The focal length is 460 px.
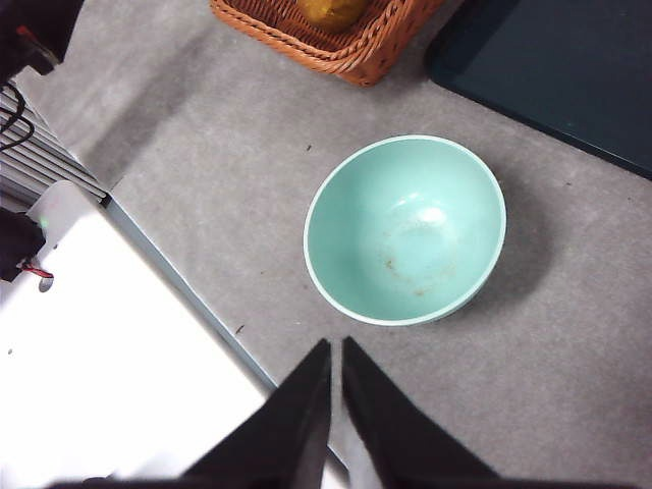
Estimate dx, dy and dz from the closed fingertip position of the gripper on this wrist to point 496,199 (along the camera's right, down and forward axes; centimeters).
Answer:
(8.7, -5.4, 12.7)

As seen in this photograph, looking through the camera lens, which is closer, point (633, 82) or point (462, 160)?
point (462, 160)

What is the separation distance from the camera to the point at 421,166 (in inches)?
11.82

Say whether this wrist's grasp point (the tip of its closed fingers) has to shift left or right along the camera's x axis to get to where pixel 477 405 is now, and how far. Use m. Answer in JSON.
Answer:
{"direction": "right", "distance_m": 0.083}

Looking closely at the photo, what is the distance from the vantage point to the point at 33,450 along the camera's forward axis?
37.9 centimetres

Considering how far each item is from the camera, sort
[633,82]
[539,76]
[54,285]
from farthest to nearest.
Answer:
[54,285] > [539,76] > [633,82]

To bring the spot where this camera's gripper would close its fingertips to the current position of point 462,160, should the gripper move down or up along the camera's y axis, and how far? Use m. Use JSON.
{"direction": "up", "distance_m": 0.078}

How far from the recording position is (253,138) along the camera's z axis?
0.416m

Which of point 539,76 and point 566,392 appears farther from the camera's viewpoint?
point 539,76

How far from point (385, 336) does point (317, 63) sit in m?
0.199

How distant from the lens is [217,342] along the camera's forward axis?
353 millimetres

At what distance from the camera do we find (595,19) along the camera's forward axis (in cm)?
32.4

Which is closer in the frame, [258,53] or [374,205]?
[374,205]

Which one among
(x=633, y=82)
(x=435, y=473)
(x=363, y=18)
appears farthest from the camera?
(x=363, y=18)

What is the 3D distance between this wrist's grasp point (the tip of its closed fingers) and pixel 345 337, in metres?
0.196

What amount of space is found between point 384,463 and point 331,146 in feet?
1.082

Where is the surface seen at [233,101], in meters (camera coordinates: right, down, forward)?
(-0.096, -0.136, 0.443)

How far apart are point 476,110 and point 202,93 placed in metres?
0.273

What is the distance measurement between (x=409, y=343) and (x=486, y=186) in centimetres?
11.1

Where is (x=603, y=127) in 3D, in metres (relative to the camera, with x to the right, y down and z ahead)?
(0.172, -0.074, 0.294)

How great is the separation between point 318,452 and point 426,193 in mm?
241

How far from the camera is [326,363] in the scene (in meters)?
0.106

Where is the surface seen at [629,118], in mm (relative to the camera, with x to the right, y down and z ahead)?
(186, -79, 291)

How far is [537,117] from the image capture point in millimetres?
314

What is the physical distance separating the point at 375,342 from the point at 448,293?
0.195 feet

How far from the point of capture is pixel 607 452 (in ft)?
0.783

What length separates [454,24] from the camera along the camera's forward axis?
1.214 ft
